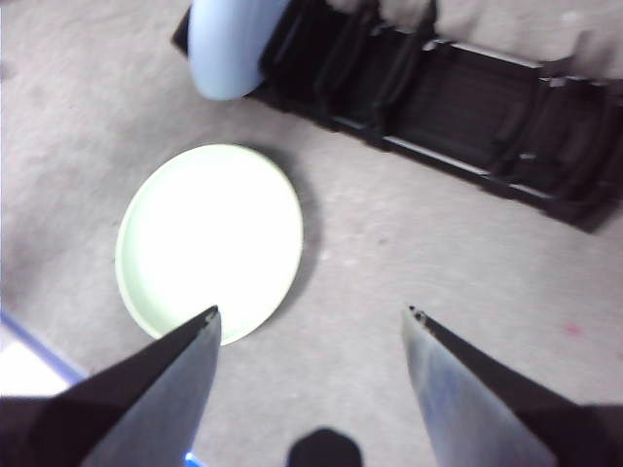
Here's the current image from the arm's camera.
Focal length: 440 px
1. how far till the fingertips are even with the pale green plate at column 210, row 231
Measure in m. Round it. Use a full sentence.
Looking down the gripper's axis, the fingertips are behind the pale green plate by 0.30 m.
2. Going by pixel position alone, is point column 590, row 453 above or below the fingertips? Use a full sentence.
In the 2D image, point column 590, row 453 is below the fingertips.
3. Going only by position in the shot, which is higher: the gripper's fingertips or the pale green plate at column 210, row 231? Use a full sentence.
The pale green plate at column 210, row 231 is higher in the shot.
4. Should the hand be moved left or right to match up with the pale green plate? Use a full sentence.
With respect to the fingers, the pale green plate is located on the left.
